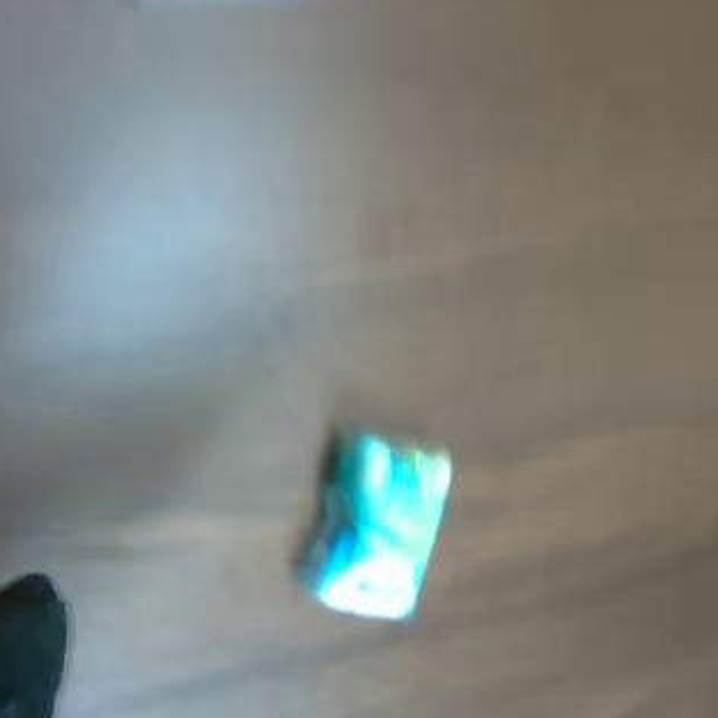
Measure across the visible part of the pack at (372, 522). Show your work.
True size ≈ 8.0 cm
Endpoints: (348, 614), (396, 437)
Size in the image = √((396 − 348)² + (614 − 437)²) = 183 px
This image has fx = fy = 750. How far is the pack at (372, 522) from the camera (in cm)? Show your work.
Depth = focal length × true size / size in the image = 750 × 8.0 / 183 = 32.8 cm
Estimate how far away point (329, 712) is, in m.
0.349
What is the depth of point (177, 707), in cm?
31.5
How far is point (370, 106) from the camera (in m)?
0.339
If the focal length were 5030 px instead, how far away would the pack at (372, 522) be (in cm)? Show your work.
Depth = focal length × true size / size in the image = 5030 × 8.0 / 183 = 219.9 cm
